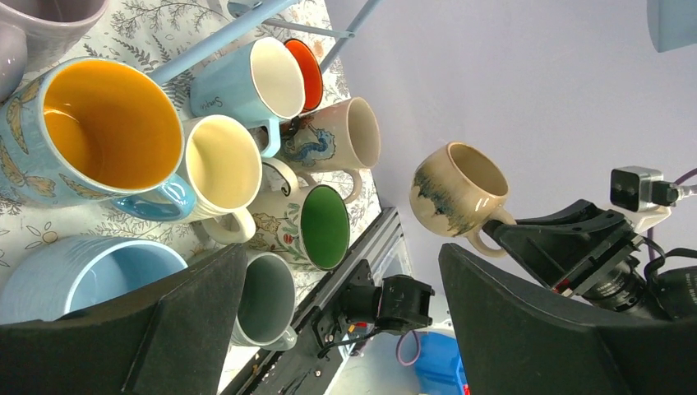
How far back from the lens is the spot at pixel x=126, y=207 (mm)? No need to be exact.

295 mm.

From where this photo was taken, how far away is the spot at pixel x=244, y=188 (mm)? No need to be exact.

356 mm.

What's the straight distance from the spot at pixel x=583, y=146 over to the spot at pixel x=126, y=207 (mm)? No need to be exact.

721 mm.

